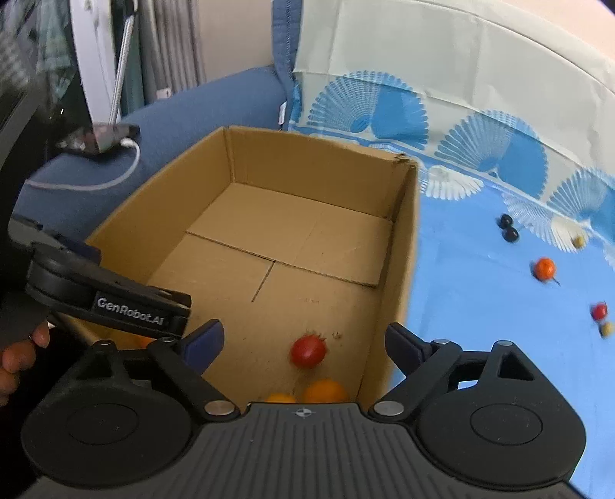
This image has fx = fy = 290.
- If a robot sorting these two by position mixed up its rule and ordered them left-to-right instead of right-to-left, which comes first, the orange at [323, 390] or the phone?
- The phone
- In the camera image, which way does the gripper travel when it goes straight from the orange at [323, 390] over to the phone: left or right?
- Left
